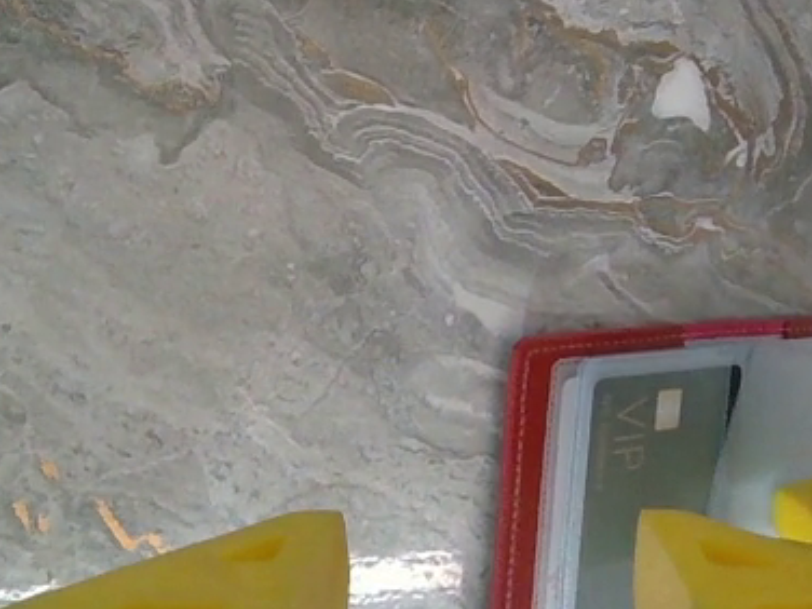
What side-to-side motion aligns the claw with the grey credit card near (657,426), in cm? Count right as positive.
Answer:
+4.5
find the forward offset of the grey credit card near (657,426) from the fingertips along the gripper's pointing direction
(in cm)
Answer:
11.5
